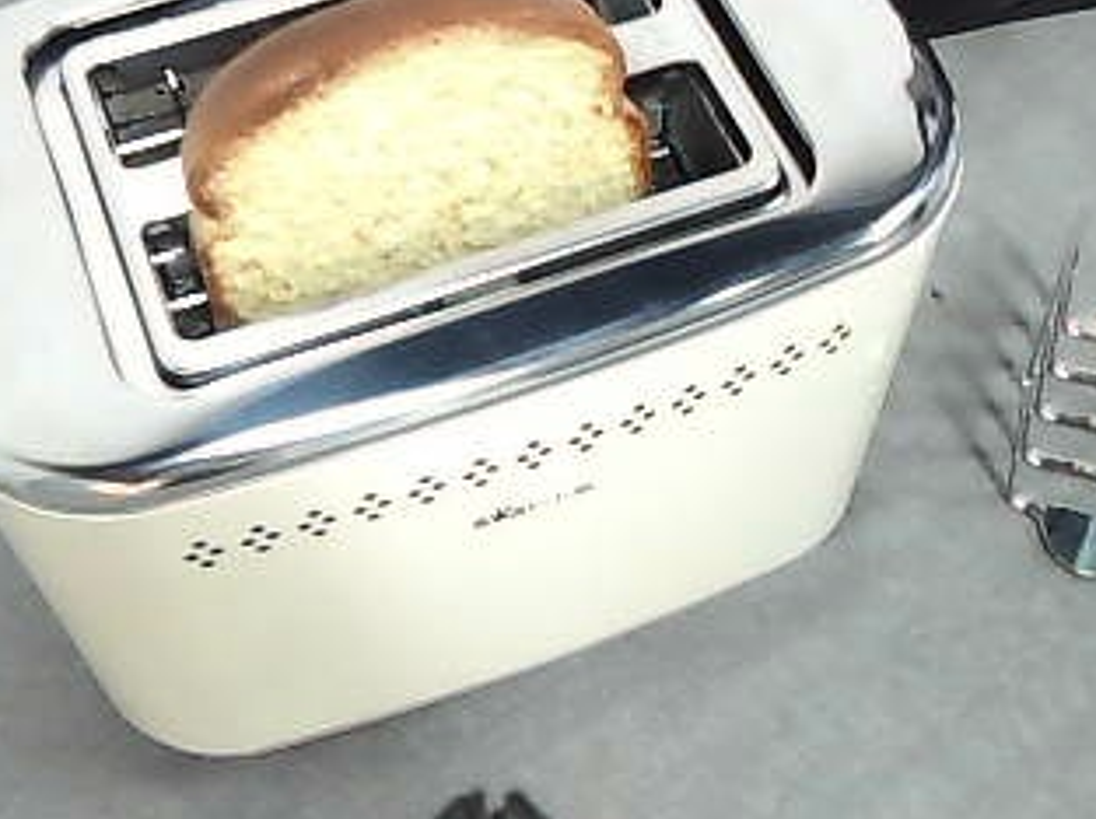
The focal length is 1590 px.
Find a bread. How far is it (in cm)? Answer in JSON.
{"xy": [428, 120], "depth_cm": 36.1}
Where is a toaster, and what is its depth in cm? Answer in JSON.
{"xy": [302, 523], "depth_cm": 36.1}
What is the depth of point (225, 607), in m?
0.386
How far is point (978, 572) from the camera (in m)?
0.513
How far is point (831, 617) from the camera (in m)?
0.506
